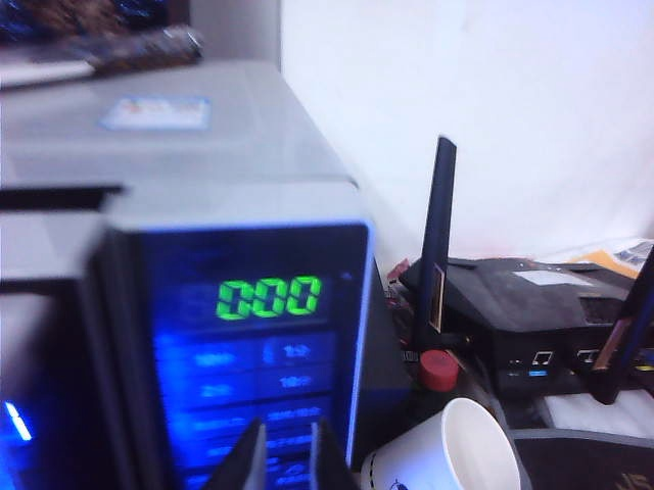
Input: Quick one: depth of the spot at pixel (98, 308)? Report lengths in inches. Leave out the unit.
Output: 5.3
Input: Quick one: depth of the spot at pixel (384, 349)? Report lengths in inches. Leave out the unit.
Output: 13.4
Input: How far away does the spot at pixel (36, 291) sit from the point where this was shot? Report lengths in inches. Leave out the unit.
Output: 4.3
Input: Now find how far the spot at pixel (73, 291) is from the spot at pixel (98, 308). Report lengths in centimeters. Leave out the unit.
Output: 1.9
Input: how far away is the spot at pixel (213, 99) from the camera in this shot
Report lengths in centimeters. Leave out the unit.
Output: 26.7
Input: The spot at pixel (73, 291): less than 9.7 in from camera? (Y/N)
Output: Y
